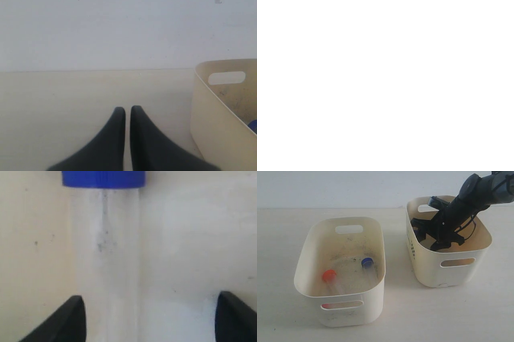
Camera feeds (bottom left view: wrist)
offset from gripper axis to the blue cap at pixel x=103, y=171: Left 2 centimetres, then up 6 centimetres
